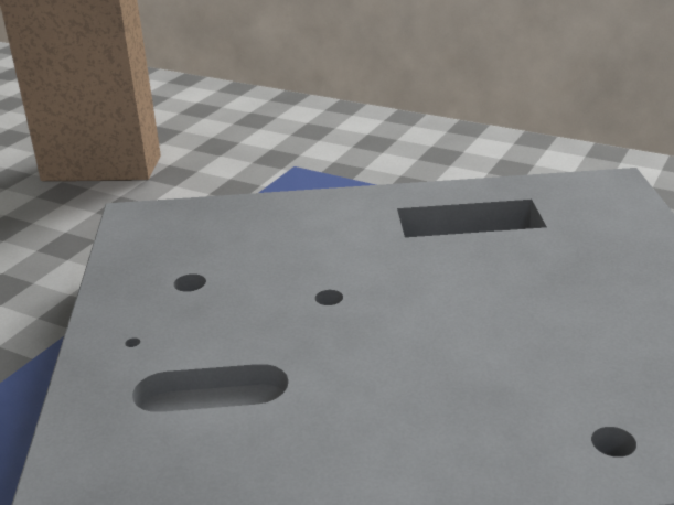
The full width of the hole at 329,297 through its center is 0.8 centimetres.
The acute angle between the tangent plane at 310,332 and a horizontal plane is 0°.
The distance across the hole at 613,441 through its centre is 1.0 centimetres.
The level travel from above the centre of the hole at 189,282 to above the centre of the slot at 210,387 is 4.8 centimetres.
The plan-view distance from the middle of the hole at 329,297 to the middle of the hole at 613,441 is 8.7 centimetres.
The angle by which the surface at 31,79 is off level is 90°.
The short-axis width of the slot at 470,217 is 1.9 centimetres.
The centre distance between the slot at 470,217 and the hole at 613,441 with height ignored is 10.4 centimetres.
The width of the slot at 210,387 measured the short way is 1.5 centimetres.
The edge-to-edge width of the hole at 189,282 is 0.9 centimetres.
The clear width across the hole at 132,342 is 0.4 centimetres.
